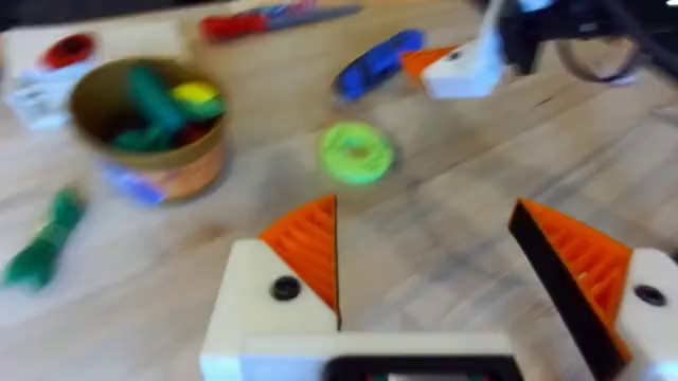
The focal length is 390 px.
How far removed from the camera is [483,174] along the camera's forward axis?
1.730ft

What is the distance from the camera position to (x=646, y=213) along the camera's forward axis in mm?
542

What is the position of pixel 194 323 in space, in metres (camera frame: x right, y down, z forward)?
(-0.129, 0.117, 0.351)

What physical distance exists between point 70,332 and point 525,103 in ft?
2.254

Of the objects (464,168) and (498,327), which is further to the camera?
(464,168)

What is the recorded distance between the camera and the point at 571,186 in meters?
0.546

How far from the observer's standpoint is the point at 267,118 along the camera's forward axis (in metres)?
0.514

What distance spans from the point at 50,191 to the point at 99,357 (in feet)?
0.610

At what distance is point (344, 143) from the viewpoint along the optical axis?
19.39 inches

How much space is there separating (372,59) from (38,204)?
447mm

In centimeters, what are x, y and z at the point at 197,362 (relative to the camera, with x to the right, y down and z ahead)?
(-12.3, 14.9, 34.2)

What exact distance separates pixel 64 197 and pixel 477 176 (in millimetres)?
486

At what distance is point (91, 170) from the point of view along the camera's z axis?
42.1 centimetres

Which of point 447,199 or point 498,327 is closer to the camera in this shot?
point 498,327

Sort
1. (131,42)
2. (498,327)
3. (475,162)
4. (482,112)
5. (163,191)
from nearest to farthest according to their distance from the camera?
1. (163,191)
2. (498,327)
3. (131,42)
4. (475,162)
5. (482,112)

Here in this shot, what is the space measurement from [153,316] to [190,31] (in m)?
0.443

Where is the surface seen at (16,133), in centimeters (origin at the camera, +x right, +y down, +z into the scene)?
(-35.7, -6.8, 43.1)

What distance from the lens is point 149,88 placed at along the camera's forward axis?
1.201 feet

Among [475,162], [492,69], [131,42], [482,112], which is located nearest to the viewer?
[492,69]

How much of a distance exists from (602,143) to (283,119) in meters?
0.509

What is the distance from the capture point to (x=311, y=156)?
489 mm

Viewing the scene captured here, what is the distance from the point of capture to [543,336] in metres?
0.406

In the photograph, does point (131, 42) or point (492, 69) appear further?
point (131, 42)
